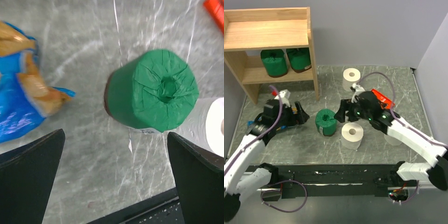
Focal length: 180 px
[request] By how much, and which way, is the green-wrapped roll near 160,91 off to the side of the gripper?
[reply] right by 57 millimeters
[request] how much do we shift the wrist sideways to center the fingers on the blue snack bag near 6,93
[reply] left by 109 millimeters
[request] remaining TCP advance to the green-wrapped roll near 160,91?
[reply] 104 millimeters
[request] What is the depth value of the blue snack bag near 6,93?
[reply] 179 millimeters
